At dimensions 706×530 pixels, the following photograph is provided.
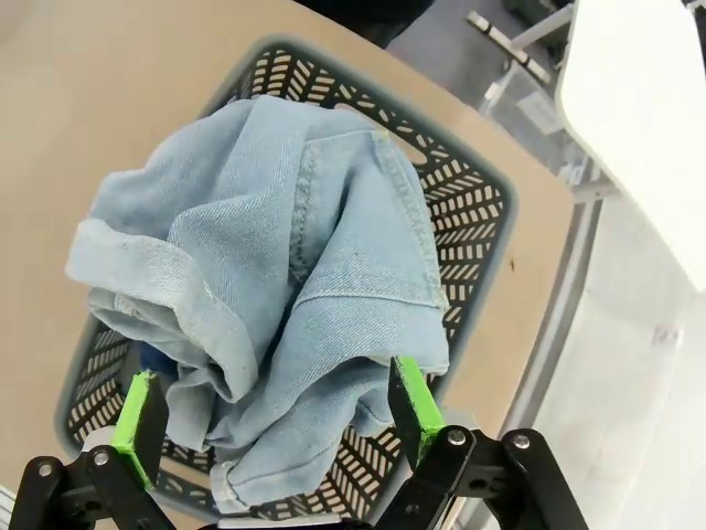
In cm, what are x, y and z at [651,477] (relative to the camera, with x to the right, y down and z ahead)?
(92.7, 63.2, 87.1)

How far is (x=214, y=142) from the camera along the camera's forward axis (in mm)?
178

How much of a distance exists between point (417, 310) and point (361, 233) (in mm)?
42

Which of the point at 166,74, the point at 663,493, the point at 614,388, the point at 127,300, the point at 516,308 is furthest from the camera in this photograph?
the point at 614,388

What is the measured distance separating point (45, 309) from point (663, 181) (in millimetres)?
945

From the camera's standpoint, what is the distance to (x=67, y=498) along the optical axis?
70 mm

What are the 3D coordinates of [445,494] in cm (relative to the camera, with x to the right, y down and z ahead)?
(2.0, 4.8, 7.7)

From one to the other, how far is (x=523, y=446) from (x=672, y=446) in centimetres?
131.1

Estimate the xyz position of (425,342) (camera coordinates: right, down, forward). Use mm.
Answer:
(31, 29, 166)

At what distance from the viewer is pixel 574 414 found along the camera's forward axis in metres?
1.285

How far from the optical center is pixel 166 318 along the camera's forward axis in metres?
0.144

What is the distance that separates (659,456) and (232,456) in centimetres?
131.9

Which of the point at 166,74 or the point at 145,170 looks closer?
the point at 145,170

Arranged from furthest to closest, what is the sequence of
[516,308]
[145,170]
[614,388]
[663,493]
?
[614,388] → [663,493] → [516,308] → [145,170]

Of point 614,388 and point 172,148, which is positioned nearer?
point 172,148

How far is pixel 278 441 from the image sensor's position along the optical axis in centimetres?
17.9

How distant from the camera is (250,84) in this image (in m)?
0.257

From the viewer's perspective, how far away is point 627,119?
0.556 meters

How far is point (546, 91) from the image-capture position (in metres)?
1.614

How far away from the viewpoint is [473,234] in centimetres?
31.3

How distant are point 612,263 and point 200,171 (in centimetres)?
174.5

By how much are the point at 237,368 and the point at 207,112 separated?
15.3 centimetres

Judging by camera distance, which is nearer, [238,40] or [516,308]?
[238,40]
